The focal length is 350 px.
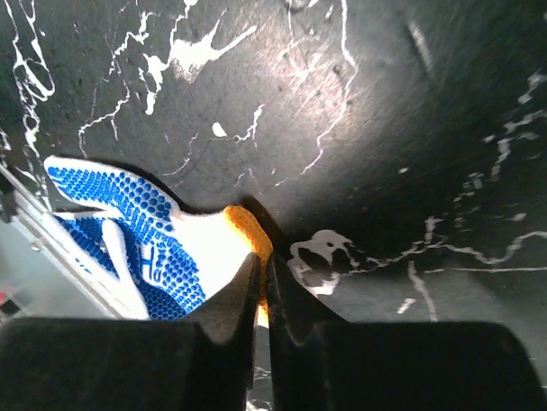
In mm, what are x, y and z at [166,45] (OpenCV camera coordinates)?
(-35, -52, 116)

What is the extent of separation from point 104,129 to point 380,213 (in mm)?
130

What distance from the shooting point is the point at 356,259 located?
125mm

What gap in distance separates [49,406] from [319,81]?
89mm

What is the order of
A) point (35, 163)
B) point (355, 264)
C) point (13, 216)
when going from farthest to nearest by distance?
point (13, 216)
point (35, 163)
point (355, 264)

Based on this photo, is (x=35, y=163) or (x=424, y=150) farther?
(x=35, y=163)

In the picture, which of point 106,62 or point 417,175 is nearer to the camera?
point 417,175

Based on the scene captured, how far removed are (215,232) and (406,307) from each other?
8.1 cm

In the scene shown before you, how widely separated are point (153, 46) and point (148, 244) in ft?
0.34

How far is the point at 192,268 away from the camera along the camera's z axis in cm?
17.8

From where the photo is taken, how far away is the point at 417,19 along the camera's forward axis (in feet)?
0.25

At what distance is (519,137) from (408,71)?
0.093 ft

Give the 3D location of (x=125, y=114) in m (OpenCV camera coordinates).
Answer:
(-0.062, -0.038, 0.148)

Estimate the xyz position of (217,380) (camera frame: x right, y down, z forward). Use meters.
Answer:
(-0.007, 0.023, 0.046)

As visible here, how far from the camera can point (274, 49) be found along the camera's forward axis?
0.10 m

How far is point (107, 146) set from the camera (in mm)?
171

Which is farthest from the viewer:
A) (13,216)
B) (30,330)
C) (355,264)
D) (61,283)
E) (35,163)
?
(61,283)

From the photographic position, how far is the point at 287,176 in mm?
120

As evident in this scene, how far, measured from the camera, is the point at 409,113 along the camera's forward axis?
8.7 cm

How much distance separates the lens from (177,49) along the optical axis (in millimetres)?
114

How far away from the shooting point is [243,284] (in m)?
0.10

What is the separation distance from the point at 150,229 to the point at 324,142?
0.351 ft

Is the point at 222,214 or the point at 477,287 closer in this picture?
the point at 477,287
